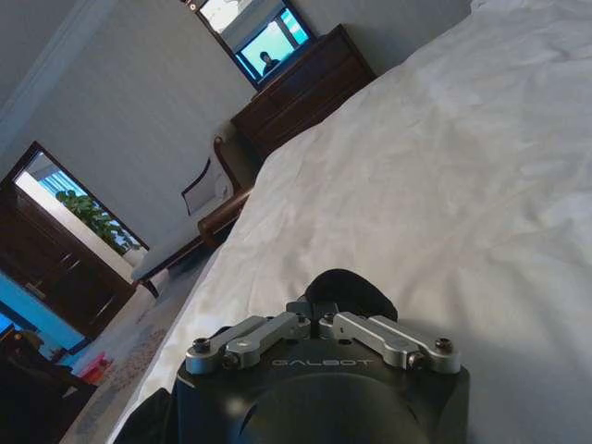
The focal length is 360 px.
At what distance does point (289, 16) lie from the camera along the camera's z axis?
3006 millimetres

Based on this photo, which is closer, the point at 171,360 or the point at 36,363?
the point at 171,360

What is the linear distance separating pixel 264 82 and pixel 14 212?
3.30 m

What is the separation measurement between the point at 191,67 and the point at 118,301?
308.3 cm

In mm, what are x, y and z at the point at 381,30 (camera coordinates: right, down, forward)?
(747, -1616, 2981)

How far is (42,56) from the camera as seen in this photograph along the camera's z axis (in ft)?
11.16

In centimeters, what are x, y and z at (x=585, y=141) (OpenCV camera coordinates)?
(30.1, -8.5, 36.8)

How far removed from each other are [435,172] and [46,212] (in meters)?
5.09

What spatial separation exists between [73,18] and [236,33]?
1.50 metres

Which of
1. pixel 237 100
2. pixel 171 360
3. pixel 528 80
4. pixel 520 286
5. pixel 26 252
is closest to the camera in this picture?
pixel 520 286

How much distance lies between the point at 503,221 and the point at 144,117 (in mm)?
3833

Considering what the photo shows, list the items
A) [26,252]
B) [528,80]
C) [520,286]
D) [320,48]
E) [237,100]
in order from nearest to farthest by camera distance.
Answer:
[520,286] < [528,80] < [320,48] < [237,100] < [26,252]

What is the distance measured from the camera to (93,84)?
138.96 inches

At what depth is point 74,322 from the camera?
13.724ft

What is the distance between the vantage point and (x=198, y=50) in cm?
325.1

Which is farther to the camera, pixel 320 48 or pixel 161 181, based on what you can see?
pixel 161 181

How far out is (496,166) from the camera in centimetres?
43.4

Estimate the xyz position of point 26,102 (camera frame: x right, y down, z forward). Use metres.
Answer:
(-2.737, -1.266, 3.702)

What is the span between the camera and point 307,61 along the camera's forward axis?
2.73 meters

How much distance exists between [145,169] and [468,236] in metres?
4.00

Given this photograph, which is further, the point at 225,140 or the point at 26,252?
the point at 26,252

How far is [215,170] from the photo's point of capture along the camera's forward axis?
11.215ft

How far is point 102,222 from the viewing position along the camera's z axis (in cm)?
522.5
